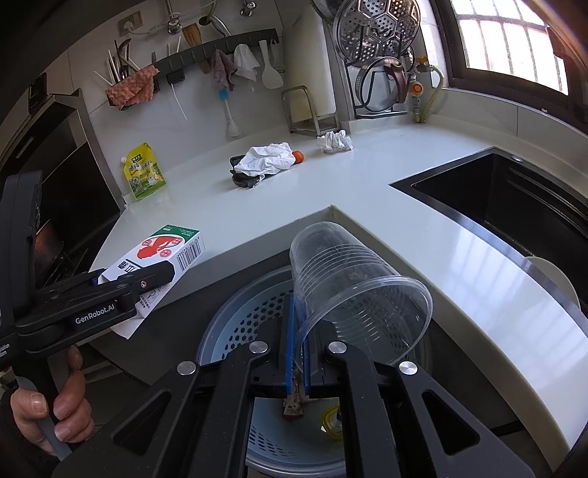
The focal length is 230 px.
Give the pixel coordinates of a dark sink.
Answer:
(514,199)

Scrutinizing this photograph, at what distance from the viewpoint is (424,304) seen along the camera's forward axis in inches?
4.25

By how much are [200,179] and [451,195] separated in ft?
1.96

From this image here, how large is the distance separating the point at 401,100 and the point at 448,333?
57.7 centimetres

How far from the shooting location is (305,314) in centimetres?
10.3

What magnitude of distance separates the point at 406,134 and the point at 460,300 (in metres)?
0.54

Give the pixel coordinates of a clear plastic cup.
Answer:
[349,284]

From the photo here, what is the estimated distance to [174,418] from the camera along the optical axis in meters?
0.04

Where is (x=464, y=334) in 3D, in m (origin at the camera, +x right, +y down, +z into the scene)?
(0.136, 0.067, 0.135)

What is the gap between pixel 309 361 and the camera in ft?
0.25

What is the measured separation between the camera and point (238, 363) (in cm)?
7.0

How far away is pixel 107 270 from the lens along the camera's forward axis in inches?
5.95

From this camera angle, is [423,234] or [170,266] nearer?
[170,266]

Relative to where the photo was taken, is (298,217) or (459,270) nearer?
(459,270)

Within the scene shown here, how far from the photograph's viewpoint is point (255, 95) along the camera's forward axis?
637 mm

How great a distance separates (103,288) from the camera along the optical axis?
0.10 metres

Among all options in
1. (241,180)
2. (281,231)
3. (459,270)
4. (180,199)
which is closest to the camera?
(459,270)

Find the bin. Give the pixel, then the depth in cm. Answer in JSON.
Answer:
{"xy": [238, 331], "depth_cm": 30.4}

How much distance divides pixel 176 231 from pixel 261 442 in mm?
255

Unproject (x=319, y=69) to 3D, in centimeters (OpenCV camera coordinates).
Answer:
(6.3, -46.3, 43.8)
